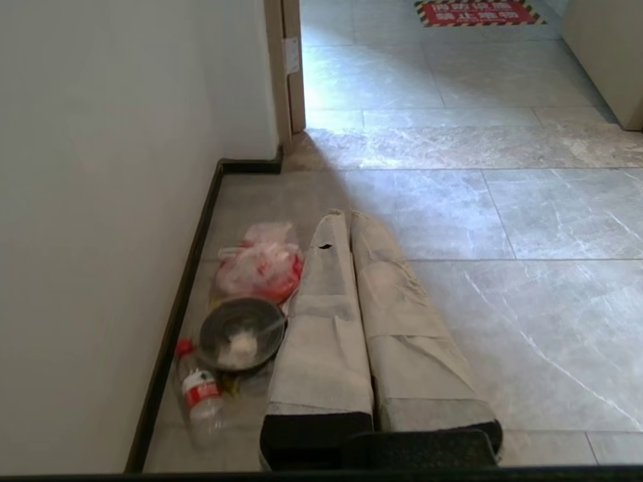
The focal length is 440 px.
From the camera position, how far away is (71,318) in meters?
0.55

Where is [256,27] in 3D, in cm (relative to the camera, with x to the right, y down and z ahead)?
(-15.8, -51.4, 105.3)

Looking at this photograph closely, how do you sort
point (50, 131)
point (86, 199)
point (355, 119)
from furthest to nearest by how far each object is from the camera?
point (355, 119)
point (86, 199)
point (50, 131)

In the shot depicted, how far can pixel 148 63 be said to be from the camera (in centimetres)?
79.1

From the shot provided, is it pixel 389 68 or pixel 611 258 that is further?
pixel 389 68

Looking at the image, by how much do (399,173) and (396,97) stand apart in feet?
1.61

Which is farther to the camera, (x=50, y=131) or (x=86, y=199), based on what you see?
(x=86, y=199)

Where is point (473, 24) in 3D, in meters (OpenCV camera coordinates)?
(0.755, -1.081, 2.211)

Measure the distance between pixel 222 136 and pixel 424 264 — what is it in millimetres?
669

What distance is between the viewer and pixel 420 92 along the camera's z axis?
1.69m

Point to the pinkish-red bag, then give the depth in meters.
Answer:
(260,264), 0.925 meters

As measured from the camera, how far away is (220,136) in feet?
4.10

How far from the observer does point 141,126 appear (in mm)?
763

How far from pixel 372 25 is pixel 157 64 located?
66.60 inches

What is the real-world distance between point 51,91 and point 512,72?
176.3 cm

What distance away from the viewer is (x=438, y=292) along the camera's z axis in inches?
39.21

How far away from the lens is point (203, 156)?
44.81 inches

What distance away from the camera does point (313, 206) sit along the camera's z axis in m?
1.22
